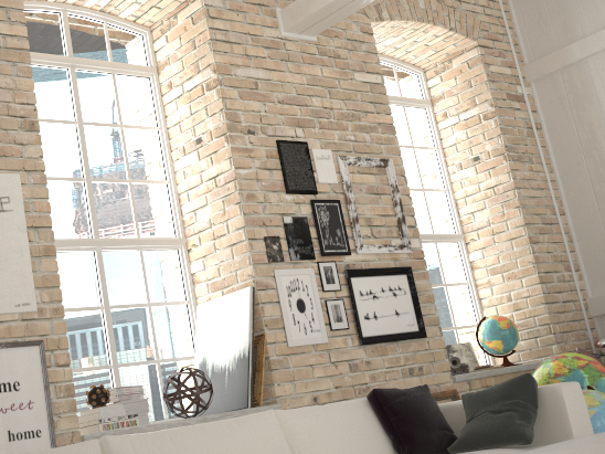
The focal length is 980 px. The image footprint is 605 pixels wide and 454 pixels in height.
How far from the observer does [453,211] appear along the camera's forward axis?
9208 mm

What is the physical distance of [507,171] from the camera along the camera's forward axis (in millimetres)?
8822

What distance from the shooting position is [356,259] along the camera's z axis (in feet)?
23.4

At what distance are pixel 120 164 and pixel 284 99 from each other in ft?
4.15

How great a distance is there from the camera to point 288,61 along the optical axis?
23.7 ft

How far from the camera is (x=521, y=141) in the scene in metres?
9.04

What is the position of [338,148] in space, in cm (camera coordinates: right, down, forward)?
(26, -58, 733)

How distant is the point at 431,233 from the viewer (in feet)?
29.3

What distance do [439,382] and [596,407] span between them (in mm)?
1477

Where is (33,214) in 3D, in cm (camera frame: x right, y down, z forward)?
(-151, -7, 543)

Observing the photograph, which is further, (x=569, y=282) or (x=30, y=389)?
(x=569, y=282)

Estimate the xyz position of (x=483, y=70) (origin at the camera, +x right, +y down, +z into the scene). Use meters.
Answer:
(1.62, -1.42, 8.99)

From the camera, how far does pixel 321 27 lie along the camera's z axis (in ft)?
24.0

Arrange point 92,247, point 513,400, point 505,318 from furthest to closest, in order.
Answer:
1. point 505,318
2. point 92,247
3. point 513,400

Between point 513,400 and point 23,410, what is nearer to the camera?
point 513,400

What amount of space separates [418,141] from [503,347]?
6.70ft

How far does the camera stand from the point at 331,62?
7.55 meters

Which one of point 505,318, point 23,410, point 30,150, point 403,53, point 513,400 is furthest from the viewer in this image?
point 403,53

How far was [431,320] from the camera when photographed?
24.6ft

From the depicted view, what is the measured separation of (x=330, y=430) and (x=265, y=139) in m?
2.69

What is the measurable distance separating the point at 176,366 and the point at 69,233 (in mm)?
1159

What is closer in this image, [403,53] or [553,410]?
[553,410]

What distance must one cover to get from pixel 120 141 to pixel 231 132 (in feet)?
2.71
